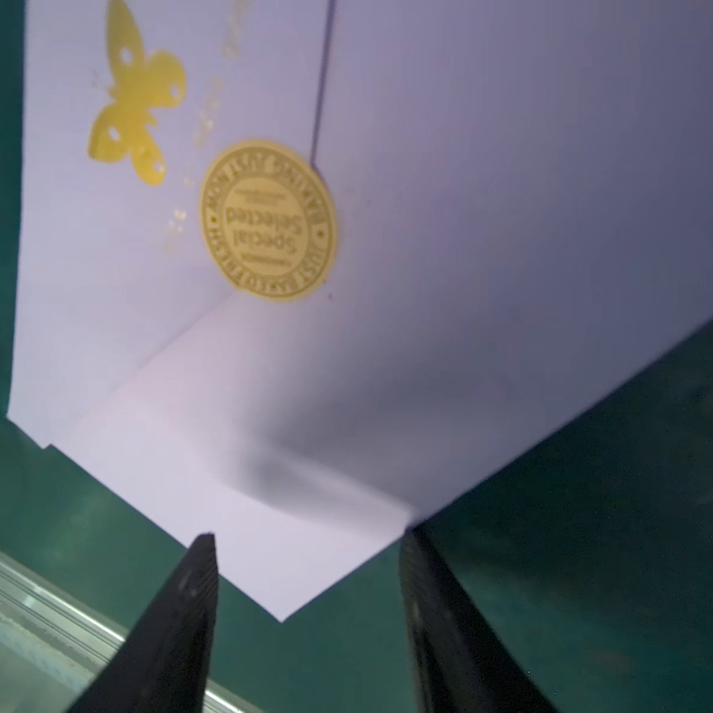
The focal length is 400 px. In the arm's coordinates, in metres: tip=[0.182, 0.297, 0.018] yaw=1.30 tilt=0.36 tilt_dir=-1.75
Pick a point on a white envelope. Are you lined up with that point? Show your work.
White envelope: at (580, 167)
Spot straight below the gripper: (315, 523)
Gap right in the image ≈ 0.035 m
Gap up in the image ≈ 0.083 m
Image right, in the arm's axes = (cos(yaw), sin(yaw)) = (cos(1.30), sin(1.30)) = (0.267, 0.964)
Image up, in the arm's axes = (-sin(yaw), cos(yaw)) = (-0.964, 0.267)
Move = gap right * image right + gap up * image up = 0.035 * (0.267, 0.964) + 0.083 * (-0.964, 0.267) = (-0.071, 0.056) m
New position = tip + move = (0.182, 0.297) + (-0.071, 0.056) = (0.111, 0.353) m
Length of the move = sqrt((-0.071)^2 + 0.056^2) = 0.090 m
Lined up (within 0.02 m)? 0.090 >= 0.02, so no
